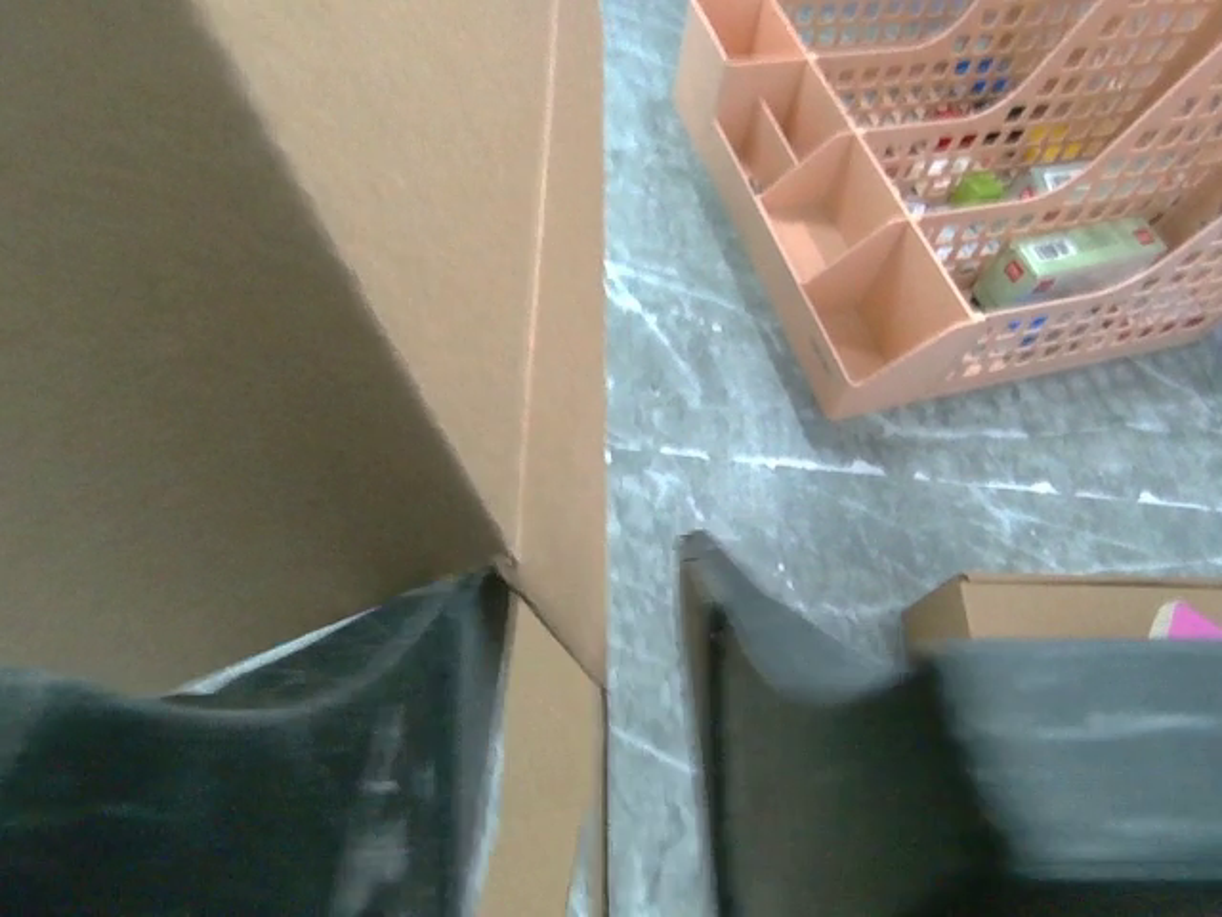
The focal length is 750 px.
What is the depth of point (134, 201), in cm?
7.4
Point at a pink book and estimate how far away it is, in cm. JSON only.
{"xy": [1177, 621], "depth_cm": 33.3}
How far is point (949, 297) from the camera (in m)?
0.439
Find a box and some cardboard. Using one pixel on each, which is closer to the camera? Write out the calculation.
Box: pixel (1083, 258), depth: about 50.3 cm
Cardboard: pixel (974, 606), depth: about 37.1 cm
Comparison: 37.1 < 50.3
Closer: cardboard
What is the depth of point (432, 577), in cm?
11.6
